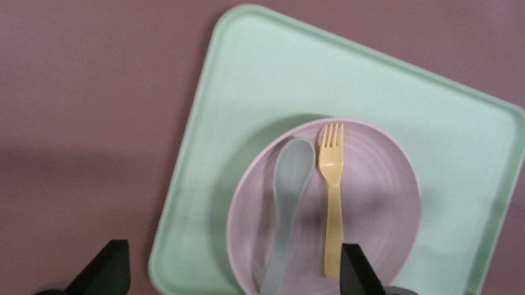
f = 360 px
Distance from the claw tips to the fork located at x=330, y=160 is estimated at 0.190 m.
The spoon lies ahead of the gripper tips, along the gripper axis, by 0.162 m.
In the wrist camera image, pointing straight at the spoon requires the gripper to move up.
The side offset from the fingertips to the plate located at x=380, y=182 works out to 0.132 m right.
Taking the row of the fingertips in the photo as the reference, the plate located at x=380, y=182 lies above it.
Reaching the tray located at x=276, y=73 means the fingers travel 0.027 m right, 0.095 m up and 0.170 m forward.
